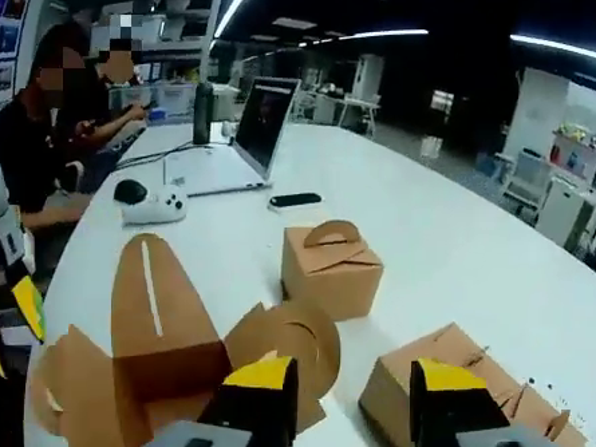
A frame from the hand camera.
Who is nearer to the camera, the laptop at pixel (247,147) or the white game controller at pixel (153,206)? Of the laptop at pixel (247,147) and the white game controller at pixel (153,206), the one in front from the camera's view is the white game controller.
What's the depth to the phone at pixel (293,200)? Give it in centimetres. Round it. The image puts the phone at pixel (293,200) at a depth of 60 cm.
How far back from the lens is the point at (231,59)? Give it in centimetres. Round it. The depth of the point at (231,59) is 517 cm.
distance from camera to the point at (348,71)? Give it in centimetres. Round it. From the look of it, the point at (348,71) is 518 cm from the camera.
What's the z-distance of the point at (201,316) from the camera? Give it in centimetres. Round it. From the look of it, the point at (201,316) is 20 cm from the camera.
